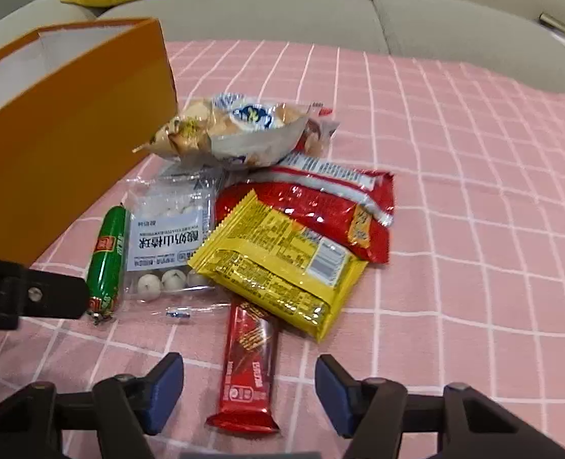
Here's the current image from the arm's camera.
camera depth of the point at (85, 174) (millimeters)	268
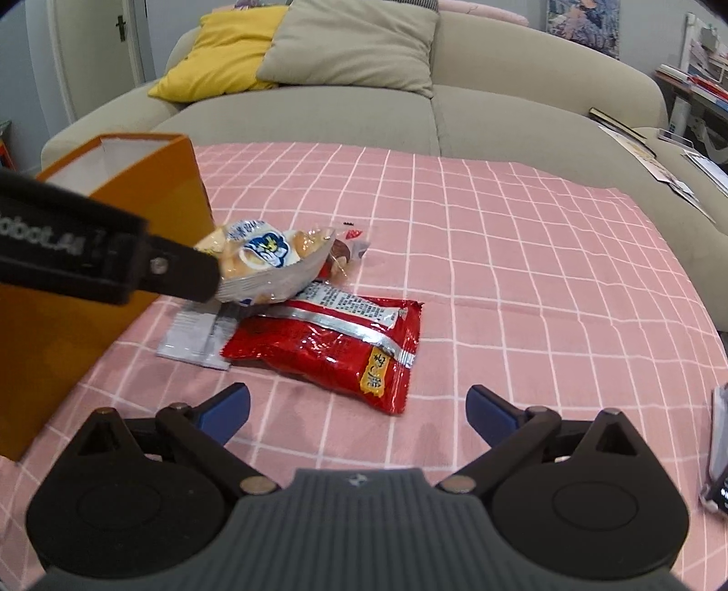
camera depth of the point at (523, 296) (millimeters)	267
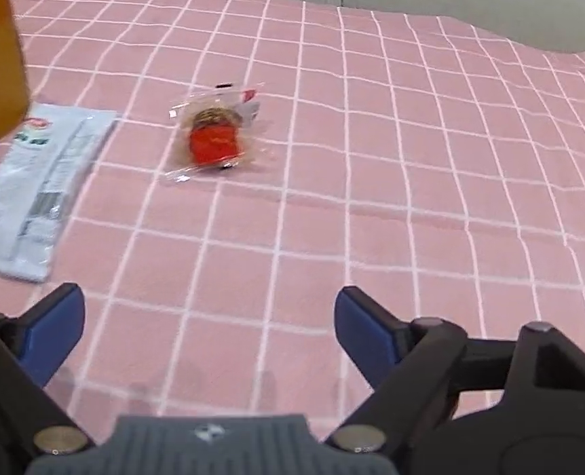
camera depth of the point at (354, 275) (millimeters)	271
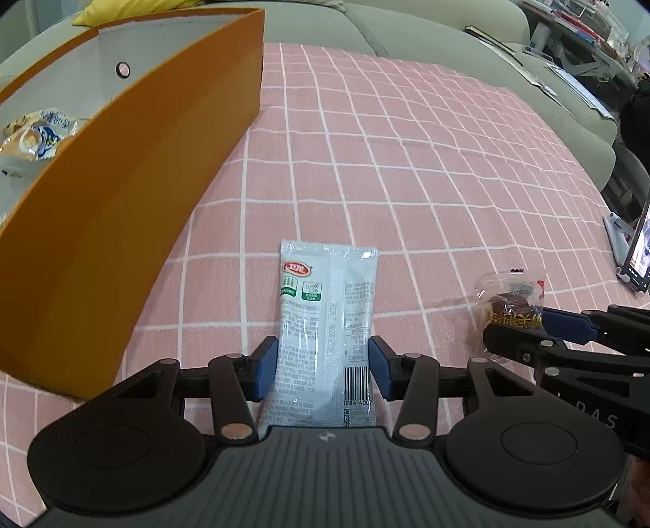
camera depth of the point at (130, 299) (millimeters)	148
